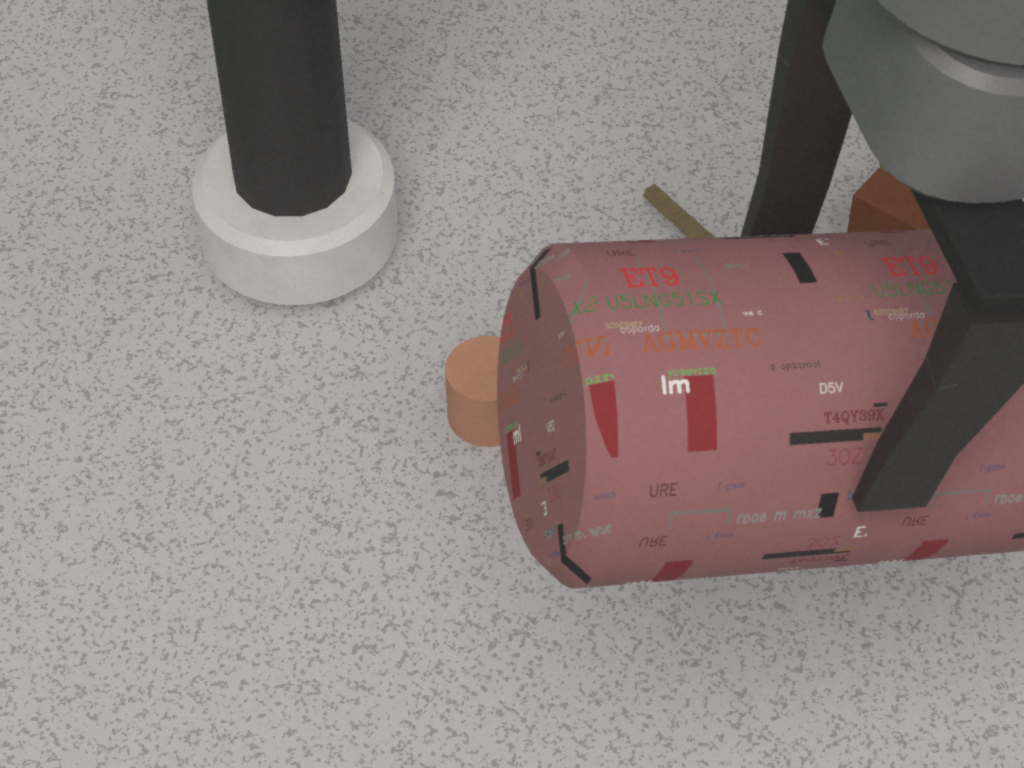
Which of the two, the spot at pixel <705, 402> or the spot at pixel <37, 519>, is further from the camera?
the spot at pixel <37, 519>
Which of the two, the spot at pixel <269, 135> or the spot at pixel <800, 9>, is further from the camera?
the spot at pixel <269, 135>
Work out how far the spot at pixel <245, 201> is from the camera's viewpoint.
81.4cm
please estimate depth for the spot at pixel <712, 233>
85.0cm
